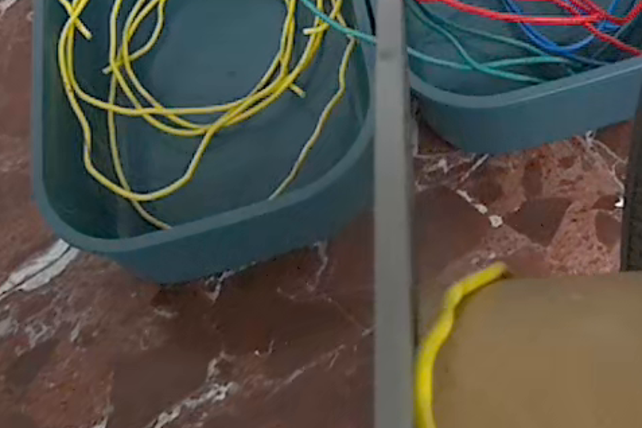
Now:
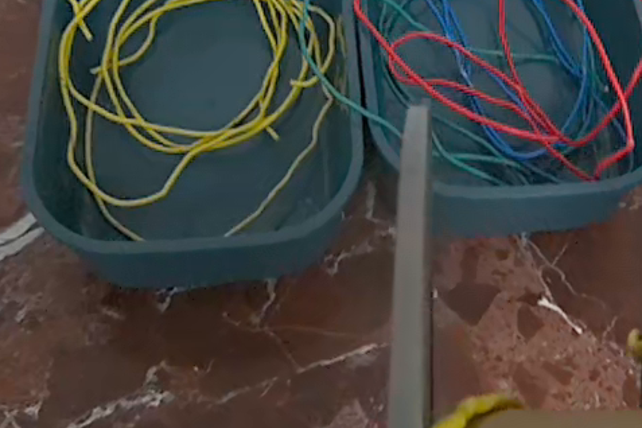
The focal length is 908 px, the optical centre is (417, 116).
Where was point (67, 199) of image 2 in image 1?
[96, 206]
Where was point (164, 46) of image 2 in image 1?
[176, 28]
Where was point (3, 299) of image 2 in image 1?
[55, 321]
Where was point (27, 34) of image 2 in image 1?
[31, 48]
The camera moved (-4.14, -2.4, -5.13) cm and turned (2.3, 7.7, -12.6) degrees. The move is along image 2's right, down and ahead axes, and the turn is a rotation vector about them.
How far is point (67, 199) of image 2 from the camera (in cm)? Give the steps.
Match in image 1: (96, 206)
Lens distortion: small
Corrected for the turn = (96, 206) rotated by (-2.3, -7.7, 12.6) degrees = (-67, 158)
Shift in x = -67 - 67 = -134 px
Pixels from centre = -67 - 417 = -484 px
Depth = (focal length · move right - pixels from centre · move ahead) / shift = (908 · (-4.14) - (-484) · (-5.13)) / (-134) = (-3759.12 - 2482.92) / (-134) = -6242.04 / (-134) = 46.6 cm
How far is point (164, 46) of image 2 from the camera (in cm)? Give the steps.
Match in image 1: (176, 28)
Lens distortion: small
Corrected for the turn = (176, 28) rotated by (-2.3, -7.7, 12.6) degrees = (65, -5)
Shift in x = 65 - 164 = -99 px
Pixels from centre = 65 - 417 = -352 px
Depth = (focal length · move right - pixels from centre · move ahead) / shift = (908 · (-4.14) - (-352) · (-5.13)) / (-99) = (-3759.12 - 1805.76) / (-99) = -5564.88 / (-99) = 56.2 cm
